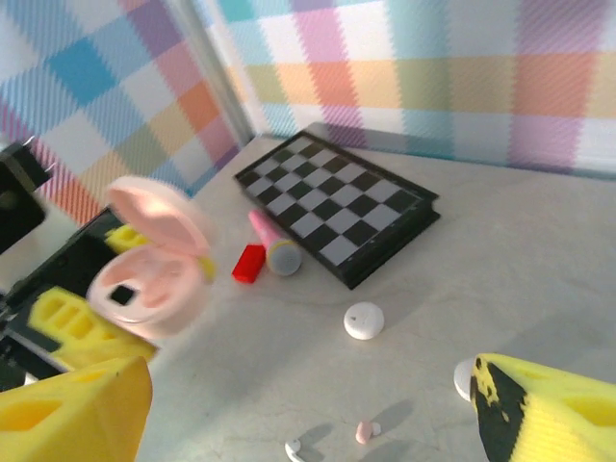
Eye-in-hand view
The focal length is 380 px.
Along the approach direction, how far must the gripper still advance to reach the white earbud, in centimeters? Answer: Roughly 18.9 centimeters.
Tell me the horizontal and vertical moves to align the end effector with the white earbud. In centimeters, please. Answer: Go 1.4 centimeters to the left and 30.7 centimeters down.
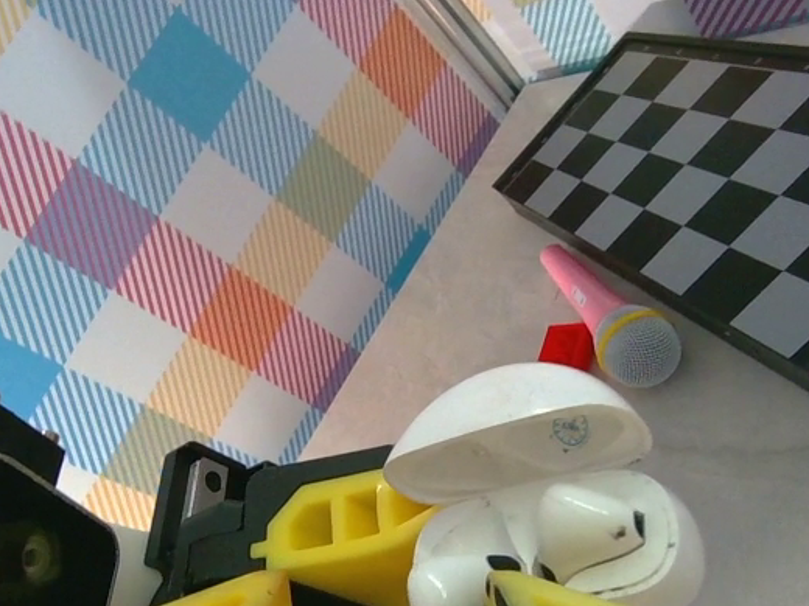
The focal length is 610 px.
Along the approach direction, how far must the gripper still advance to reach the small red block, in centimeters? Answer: Roughly 34.6 centimeters.
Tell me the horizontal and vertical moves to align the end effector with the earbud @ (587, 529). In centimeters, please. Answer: Go 3.0 centimeters to the right and 1.0 centimeters up.
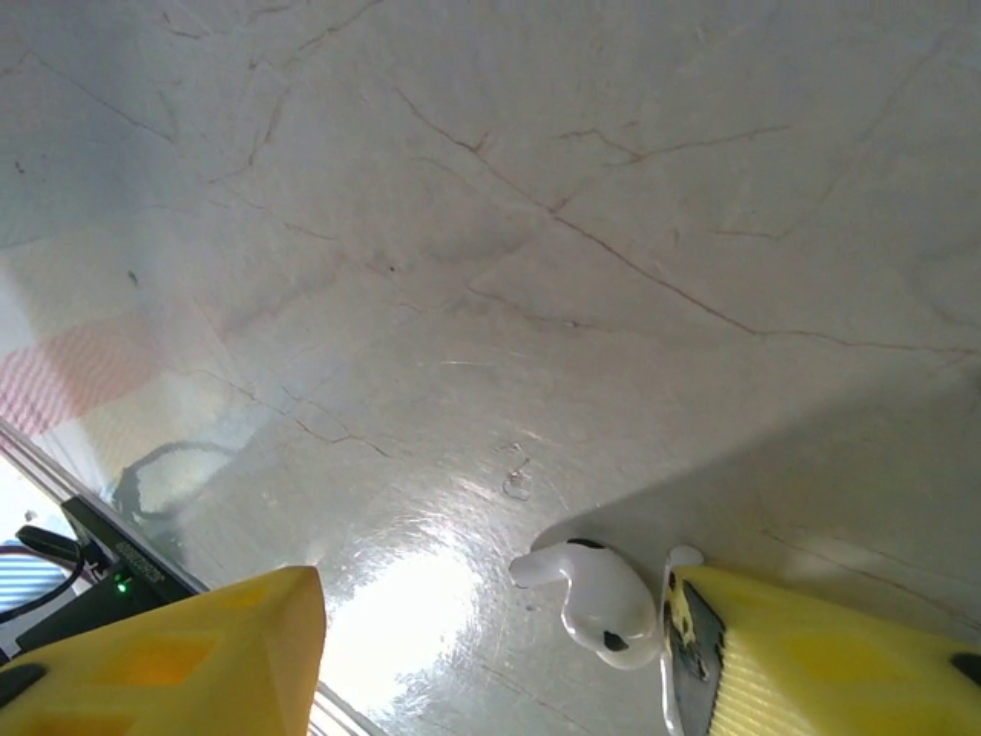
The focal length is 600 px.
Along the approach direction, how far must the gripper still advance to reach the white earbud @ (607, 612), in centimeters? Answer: Roughly 0.7 centimeters.
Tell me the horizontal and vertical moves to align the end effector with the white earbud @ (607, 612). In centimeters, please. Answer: Go 2.0 centimeters to the right and 1.1 centimeters down.
